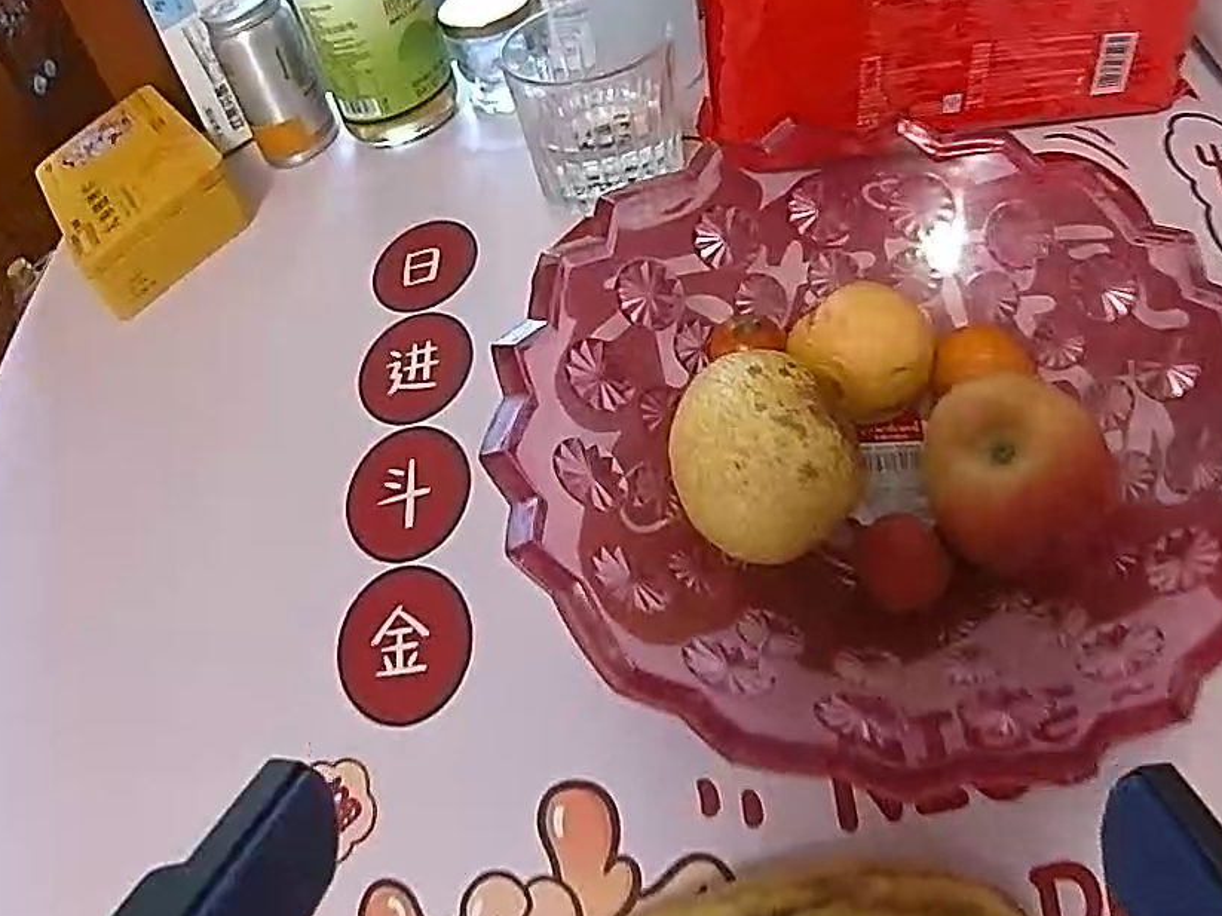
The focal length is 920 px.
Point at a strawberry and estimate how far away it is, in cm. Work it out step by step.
Pixel: (902, 563)
Edge pixels: (878, 521), (925, 610)
Size in pixels = √((925 - 878)² + (610 - 521)²) = 101 px
True size ≈ 3.3 cm
Depth = focal length · true size / size in pixels = 920 · 3.3 / 101 = 30.1 cm
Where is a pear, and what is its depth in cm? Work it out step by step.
Pixel: (763, 459)
Edge pixels: (696, 375), (823, 546)
Size in pixels = √((823 - 696)² + (546 - 375)²) = 213 px
True size ≈ 6.8 cm
Depth = focal length · true size / size in pixels = 920 · 6.8 / 213 = 29.4 cm
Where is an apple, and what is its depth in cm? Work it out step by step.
Pixel: (1016, 474)
Edge pixels: (996, 375), (1046, 576)
Size in pixels = √((1046 - 996)² + (576 - 375)²) = 207 px
True size ≈ 6.7 cm
Depth = focal length · true size / size in pixels = 920 · 6.7 / 207 = 29.8 cm
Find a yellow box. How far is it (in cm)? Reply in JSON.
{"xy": [144, 199], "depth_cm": 41.1}
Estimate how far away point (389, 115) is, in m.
0.45
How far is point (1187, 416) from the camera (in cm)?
29.4
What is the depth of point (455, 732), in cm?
30.2
